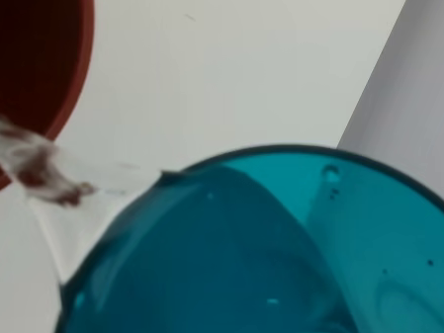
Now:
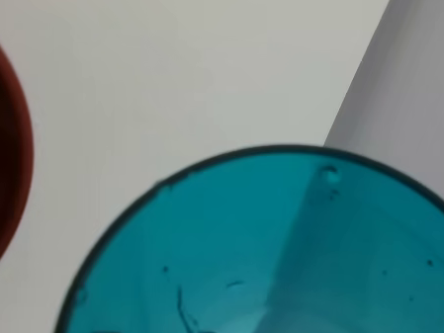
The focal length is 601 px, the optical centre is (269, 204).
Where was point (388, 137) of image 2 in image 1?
out of view
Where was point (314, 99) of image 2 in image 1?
[372, 8]
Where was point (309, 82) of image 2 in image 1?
out of view
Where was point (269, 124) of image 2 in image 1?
[324, 33]
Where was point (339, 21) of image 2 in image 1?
out of view
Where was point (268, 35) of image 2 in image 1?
out of view
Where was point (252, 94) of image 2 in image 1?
out of view
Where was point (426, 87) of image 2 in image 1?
out of view
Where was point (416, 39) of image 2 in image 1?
out of view
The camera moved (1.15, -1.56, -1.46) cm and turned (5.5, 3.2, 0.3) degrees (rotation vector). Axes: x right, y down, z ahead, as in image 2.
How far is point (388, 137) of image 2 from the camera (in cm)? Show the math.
Same point in image 1: out of view, so can't triangulate
Depth by eye ≈ 47.1 cm
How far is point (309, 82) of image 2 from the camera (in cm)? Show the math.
Same point in image 1: out of view, so can't triangulate
Depth by eye ≈ 40.9 cm
